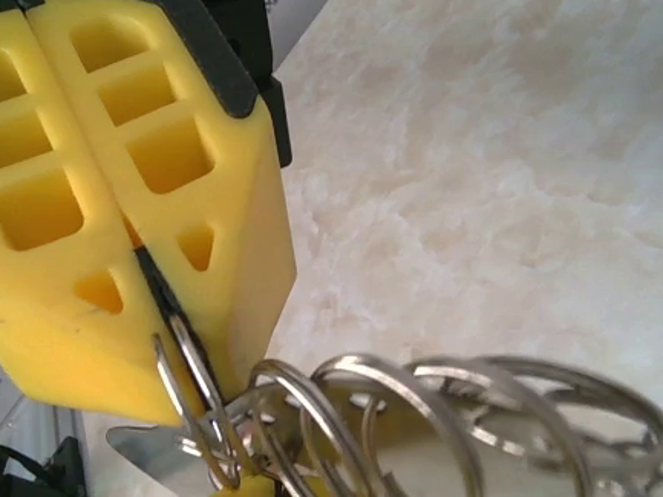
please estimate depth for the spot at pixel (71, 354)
Around 7.3 centimeters
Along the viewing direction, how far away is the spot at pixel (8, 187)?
Around 7.5 centimeters
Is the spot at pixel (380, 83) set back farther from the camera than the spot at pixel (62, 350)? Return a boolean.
True
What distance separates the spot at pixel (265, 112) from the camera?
Around 8.7 centimeters
